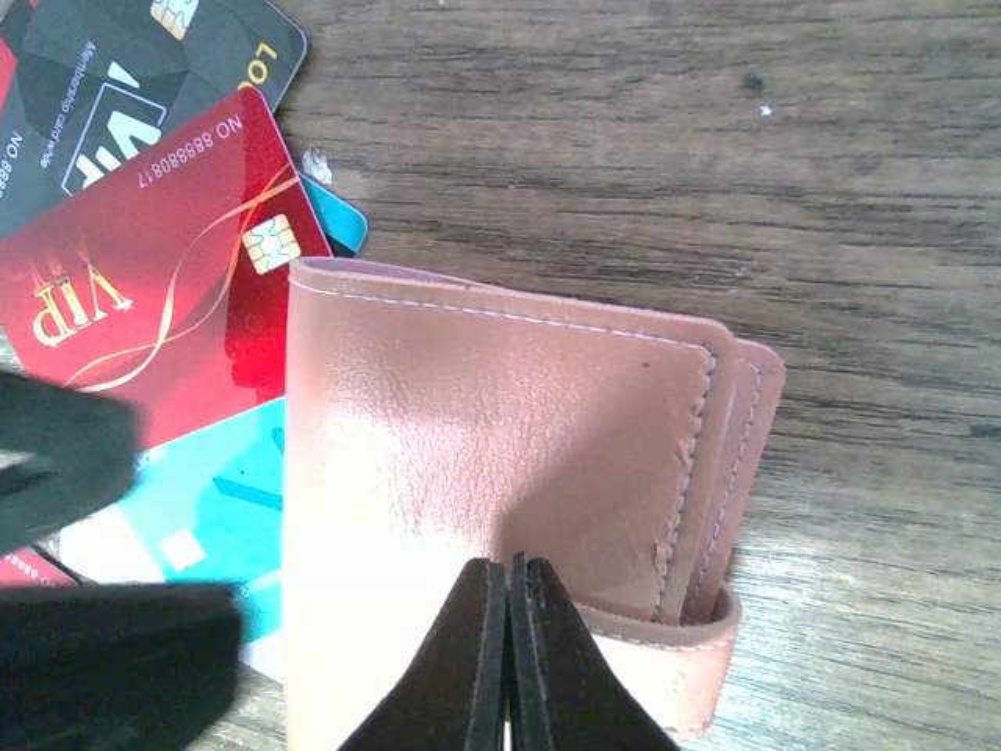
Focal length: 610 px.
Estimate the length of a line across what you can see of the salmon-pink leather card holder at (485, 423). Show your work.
Actual span ~ 7.6 cm
Edges: (283, 503), (741, 514)
Span in the image = sqrt((741 - 283)**2 + (514 - 503)**2) = 458 px
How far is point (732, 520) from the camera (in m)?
0.089
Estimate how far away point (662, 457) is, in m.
0.084
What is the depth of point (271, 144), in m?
0.111
